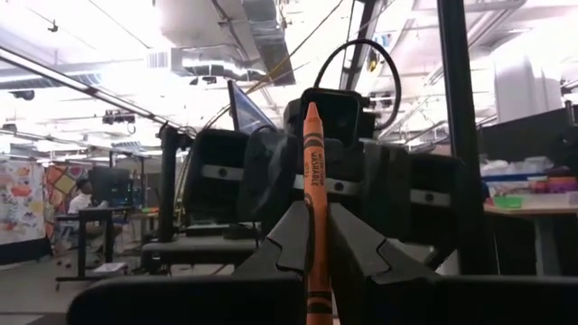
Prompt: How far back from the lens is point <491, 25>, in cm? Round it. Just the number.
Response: 322

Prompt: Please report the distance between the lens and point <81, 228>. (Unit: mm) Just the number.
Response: 3572

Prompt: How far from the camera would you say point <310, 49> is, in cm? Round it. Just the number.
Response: 350

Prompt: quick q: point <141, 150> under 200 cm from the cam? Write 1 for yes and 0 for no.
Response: 0

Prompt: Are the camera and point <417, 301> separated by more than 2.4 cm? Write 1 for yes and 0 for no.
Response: 1

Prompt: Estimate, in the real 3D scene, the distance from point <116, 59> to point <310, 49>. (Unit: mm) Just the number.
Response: 2381

